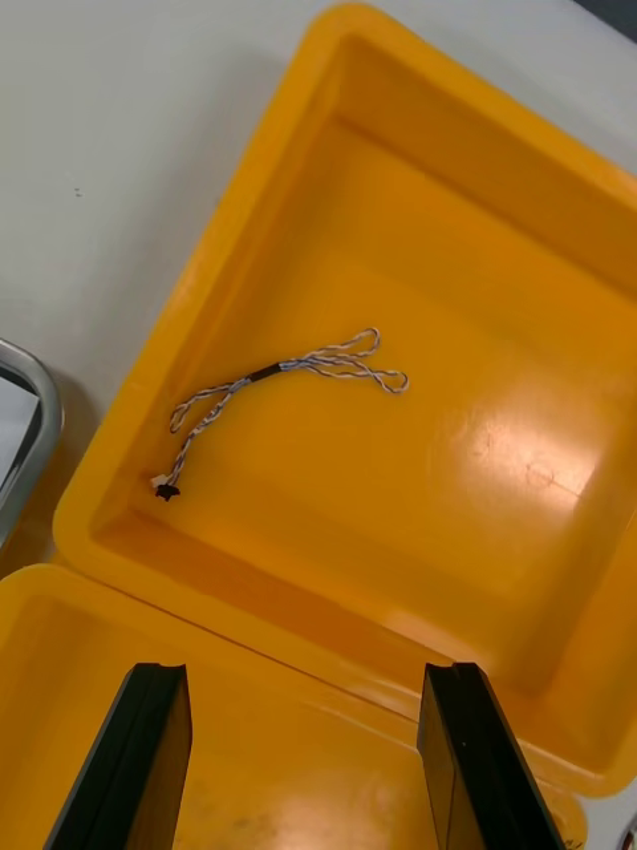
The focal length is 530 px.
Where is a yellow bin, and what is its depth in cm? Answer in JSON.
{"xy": [504, 497], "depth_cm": 33.9}
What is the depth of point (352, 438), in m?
0.32
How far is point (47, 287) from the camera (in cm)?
30.2
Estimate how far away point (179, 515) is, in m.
0.32
